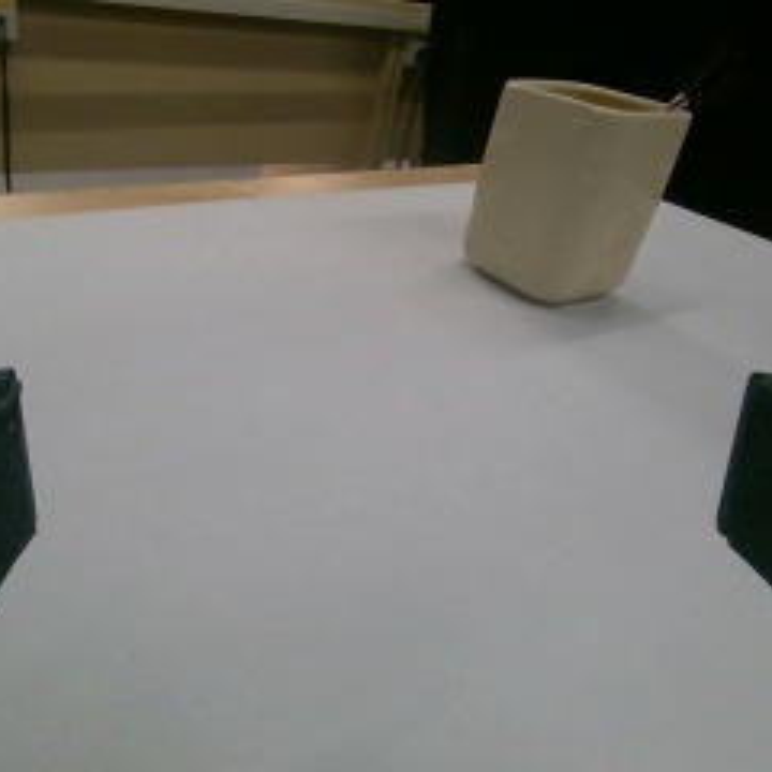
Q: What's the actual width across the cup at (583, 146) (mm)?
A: 95 mm
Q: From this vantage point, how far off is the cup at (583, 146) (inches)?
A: 13.7 in
